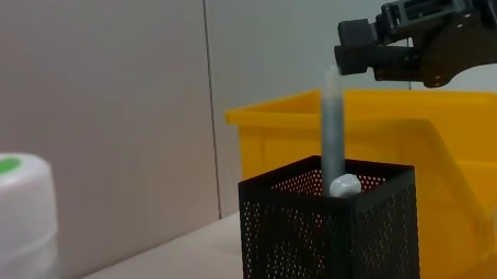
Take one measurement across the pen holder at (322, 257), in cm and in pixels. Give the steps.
True size ~ 9.8 cm
Edges: (241, 237), (417, 237)
Size in the image = 417 - 241 = 176 px
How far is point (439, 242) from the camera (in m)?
0.46
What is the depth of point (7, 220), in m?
0.10
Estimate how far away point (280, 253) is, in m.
0.34
